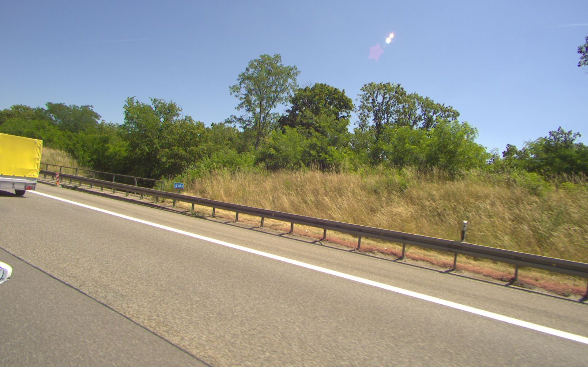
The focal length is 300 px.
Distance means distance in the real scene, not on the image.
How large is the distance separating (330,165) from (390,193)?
452cm

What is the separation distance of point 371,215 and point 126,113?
3320 cm

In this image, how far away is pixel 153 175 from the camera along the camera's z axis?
107 ft

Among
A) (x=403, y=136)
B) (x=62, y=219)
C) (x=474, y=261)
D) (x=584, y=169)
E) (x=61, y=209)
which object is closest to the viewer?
(x=62, y=219)

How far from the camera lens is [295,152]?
18.3 m

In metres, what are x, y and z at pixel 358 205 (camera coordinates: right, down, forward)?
(2.55, 0.54, 12.27)

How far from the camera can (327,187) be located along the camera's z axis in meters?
14.6

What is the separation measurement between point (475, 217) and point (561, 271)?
12.7ft

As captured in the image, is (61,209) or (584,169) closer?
(61,209)

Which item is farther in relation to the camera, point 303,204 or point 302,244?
point 303,204

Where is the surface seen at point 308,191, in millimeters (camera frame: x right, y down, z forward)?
(637, -1, 14623)

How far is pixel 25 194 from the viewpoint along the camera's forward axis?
1175cm

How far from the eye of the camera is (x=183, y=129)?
37.8 m

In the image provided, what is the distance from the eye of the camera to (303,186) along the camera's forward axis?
15.3m

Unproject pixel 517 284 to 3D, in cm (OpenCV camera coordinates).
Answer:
(535, 215, 727)

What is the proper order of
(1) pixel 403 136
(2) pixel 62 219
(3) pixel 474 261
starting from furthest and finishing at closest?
(1) pixel 403 136 > (3) pixel 474 261 > (2) pixel 62 219

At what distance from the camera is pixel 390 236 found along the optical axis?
8938mm

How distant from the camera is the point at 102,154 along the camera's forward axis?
3537cm

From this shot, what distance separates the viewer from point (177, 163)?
3569 cm

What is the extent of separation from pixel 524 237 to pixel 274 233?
813 centimetres

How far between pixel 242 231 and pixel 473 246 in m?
7.64

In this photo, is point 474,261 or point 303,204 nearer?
point 474,261

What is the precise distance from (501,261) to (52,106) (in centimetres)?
6954
